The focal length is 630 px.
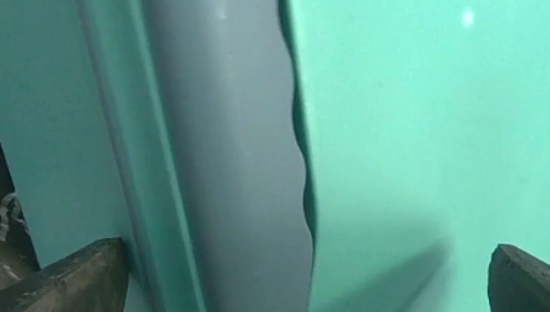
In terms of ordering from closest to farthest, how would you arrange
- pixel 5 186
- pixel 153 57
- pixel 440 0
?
pixel 153 57
pixel 440 0
pixel 5 186

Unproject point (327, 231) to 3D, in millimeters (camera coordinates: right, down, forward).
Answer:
(11, 16, 131)

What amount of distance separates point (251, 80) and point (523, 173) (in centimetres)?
9.9

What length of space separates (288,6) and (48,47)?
0.058m

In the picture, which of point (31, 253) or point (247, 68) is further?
point (31, 253)

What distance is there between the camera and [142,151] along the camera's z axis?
0.118m

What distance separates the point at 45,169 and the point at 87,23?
0.065m

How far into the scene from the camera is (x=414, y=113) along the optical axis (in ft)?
0.466

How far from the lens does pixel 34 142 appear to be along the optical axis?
0.169m

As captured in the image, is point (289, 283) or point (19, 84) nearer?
point (289, 283)

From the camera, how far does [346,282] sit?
137 mm

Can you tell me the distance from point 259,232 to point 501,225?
0.278 ft

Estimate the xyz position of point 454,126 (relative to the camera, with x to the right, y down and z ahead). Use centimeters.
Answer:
(4.4, -0.7, 15.2)

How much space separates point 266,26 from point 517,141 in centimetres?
9.2

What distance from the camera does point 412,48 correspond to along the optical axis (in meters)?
0.138

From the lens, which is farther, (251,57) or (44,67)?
(44,67)

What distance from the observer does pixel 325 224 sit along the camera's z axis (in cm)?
13.1

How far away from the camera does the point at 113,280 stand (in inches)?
5.40

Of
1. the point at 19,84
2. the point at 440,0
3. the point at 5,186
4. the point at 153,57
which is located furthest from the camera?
the point at 5,186

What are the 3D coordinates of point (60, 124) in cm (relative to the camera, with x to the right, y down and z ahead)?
(-4.9, -0.7, 14.9)

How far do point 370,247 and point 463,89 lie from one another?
46 mm

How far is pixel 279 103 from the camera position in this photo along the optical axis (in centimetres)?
11.9

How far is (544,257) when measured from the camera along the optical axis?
0.629 feet
